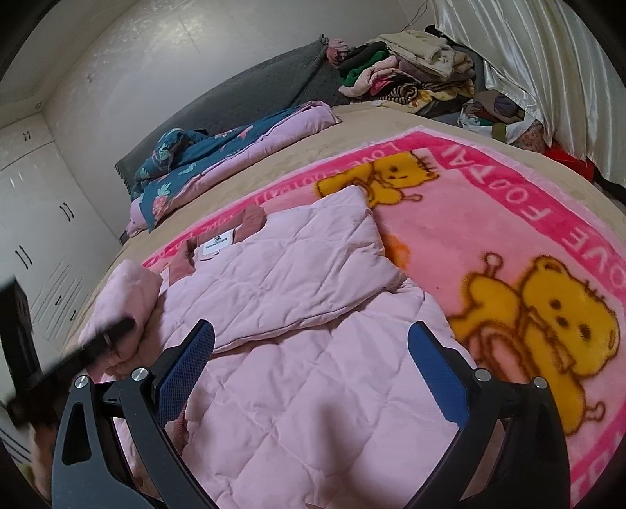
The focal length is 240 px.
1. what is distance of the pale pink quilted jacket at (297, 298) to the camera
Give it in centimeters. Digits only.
22.3
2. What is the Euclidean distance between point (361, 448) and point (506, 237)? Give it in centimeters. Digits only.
25.5
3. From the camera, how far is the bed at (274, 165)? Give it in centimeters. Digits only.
88.1
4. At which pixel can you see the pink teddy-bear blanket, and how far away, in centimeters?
(489, 235), 22.1 cm
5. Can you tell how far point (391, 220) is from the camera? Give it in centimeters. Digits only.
32.1
